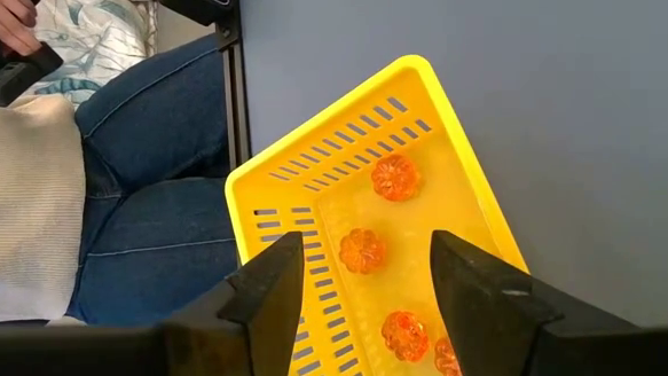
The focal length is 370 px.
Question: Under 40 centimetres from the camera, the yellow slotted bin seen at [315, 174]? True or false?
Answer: true

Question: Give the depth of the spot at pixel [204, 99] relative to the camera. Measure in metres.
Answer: Looking through the camera, the spot at pixel [204, 99] is about 0.533 metres away.

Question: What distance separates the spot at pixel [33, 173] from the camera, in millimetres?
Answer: In this image, the depth of the spot at pixel [33, 173] is roughly 507 millimetres.

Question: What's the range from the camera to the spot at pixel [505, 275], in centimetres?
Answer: The distance between the lens and the spot at pixel [505, 275] is 7.3 centimetres.

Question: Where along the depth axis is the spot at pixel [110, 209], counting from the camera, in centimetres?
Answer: From where the picture was taken, the spot at pixel [110, 209] is about 55.3 centimetres away.

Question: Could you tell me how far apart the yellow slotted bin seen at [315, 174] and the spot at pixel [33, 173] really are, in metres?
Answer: A string stretched from the yellow slotted bin seen at [315, 174] to the spot at pixel [33, 173] would measure 0.507 metres.

